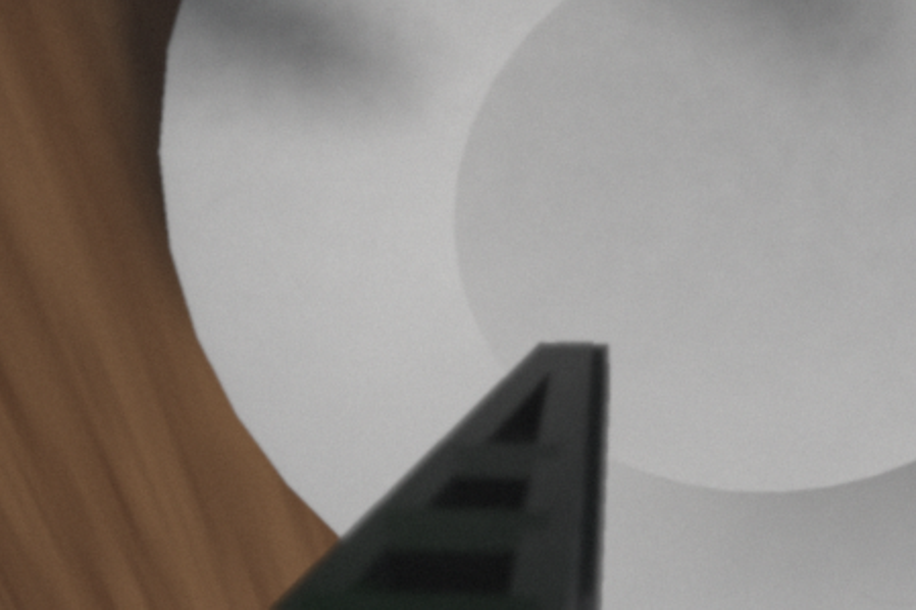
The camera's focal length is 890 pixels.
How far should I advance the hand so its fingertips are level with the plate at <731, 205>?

3.3 cm.

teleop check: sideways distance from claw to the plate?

Left: 0.8 cm.

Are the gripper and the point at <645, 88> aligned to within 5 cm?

Yep.

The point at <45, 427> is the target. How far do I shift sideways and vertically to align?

Left: 11.2 cm; down: 4.5 cm.

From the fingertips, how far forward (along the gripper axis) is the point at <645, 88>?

3.3 cm.

